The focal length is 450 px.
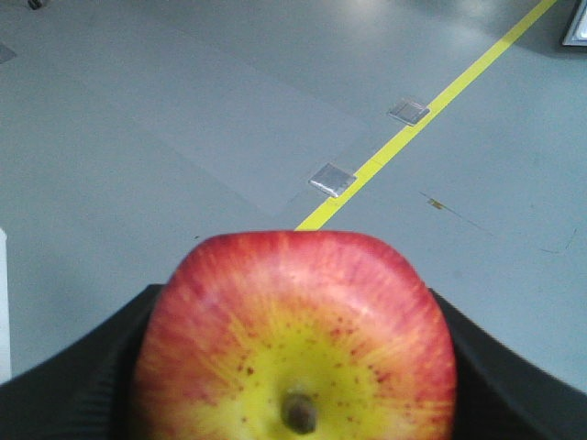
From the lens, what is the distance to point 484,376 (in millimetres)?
81

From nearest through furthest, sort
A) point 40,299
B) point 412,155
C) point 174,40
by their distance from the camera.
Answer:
point 40,299 < point 412,155 < point 174,40

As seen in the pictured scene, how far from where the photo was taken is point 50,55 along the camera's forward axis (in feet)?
6.711

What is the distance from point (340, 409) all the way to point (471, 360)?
0.026 m

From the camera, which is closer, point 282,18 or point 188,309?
point 188,309

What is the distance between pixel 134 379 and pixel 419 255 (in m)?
1.270

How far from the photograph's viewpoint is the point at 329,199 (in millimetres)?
1440

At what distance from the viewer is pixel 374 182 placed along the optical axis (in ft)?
4.840

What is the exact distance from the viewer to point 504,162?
1501 mm

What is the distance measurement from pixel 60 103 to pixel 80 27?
581mm

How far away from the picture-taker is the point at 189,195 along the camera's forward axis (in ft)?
4.846

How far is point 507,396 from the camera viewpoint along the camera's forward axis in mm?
75

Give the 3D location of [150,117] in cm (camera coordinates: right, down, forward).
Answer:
(-53.9, -33.3, 173.5)

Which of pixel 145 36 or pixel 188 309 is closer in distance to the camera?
pixel 188 309

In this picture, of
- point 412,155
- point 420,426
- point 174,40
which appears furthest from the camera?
point 174,40

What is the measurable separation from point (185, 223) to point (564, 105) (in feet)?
4.599

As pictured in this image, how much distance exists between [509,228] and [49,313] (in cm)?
130.9

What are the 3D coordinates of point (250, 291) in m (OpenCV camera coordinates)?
(-0.008, 0.017, 0.089)

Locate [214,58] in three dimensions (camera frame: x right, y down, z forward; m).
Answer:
(-0.339, -0.636, 1.970)

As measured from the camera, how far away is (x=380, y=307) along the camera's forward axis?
91mm

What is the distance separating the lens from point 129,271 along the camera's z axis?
1305 mm

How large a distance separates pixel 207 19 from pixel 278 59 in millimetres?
492

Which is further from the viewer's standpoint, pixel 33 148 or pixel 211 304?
pixel 33 148
